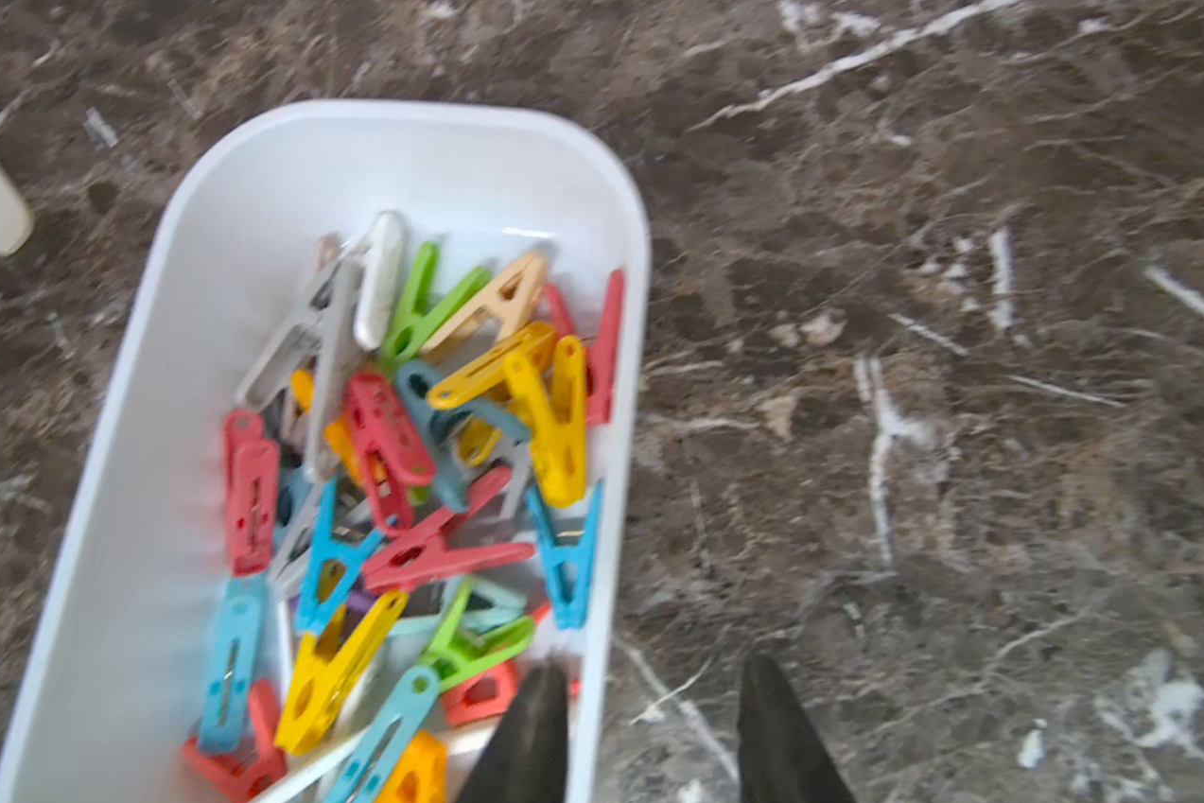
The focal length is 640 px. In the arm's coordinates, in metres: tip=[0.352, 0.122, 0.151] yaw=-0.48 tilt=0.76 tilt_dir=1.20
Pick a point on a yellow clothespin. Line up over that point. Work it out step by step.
Yellow clothespin: pixel (555, 416)
Going straight down, the gripper lands at: (695, 607)
Error right in the picture ~ -0.049 m
Error up in the picture ~ 0.062 m
Picture right, in the arm's axes = (cos(yaw), sin(yaw)) = (cos(-0.48), sin(-0.48)) = (0.887, -0.462)
Picture up, in the arm's axes = (-sin(yaw), cos(yaw)) = (0.462, 0.887)
Move = error right * picture right + error up * picture up = -0.049 * (0.887, -0.462) + 0.062 * (0.462, 0.887) = (-0.015, 0.078) m
Goal = tip + move = (0.352, 0.122) + (-0.015, 0.078) = (0.337, 0.200) m
Distance to move = sqrt((-0.015)**2 + 0.078**2) = 0.079 m
Lined up to begin with (within 0.02 m)? 0.079 >= 0.02, so no
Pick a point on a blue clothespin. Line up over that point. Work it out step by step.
Blue clothespin: pixel (247, 593)
Going straight down, the gripper lands at: (695, 607)
Error right in the picture ~ -0.165 m
Error up in the picture ~ 0.003 m
Picture right, in the arm's axes = (cos(yaw), sin(yaw)) = (cos(-0.48), sin(-0.48)) = (0.887, -0.462)
Picture up, in the arm's axes = (-sin(yaw), cos(yaw)) = (0.462, 0.887)
Move = error right * picture right + error up * picture up = -0.165 * (0.887, -0.462) + 0.003 * (0.462, 0.887) = (-0.145, 0.079) m
Goal = tip + move = (0.352, 0.122) + (-0.145, 0.079) = (0.207, 0.201) m
Distance to move = sqrt((-0.145)**2 + 0.079**2) = 0.165 m
Lined up to begin with (within 0.02 m)? 0.165 >= 0.02, so no
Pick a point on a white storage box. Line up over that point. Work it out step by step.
White storage box: pixel (493, 180)
Going straight down, the gripper lands at: (695, 607)
Error right in the picture ~ -0.071 m
Error up in the picture ~ 0.140 m
Picture right, in the arm's axes = (cos(yaw), sin(yaw)) = (cos(-0.48), sin(-0.48)) = (0.887, -0.462)
Picture up, in the arm's axes = (-sin(yaw), cos(yaw)) = (0.462, 0.887)
Move = error right * picture right + error up * picture up = -0.071 * (0.887, -0.462) + 0.140 * (0.462, 0.887) = (0.002, 0.157) m
Goal = tip + move = (0.352, 0.122) + (0.002, 0.157) = (0.354, 0.279) m
Distance to move = sqrt(0.002**2 + 0.157**2) = 0.157 m
Lined up to begin with (within 0.02 m)? 0.157 >= 0.02, so no
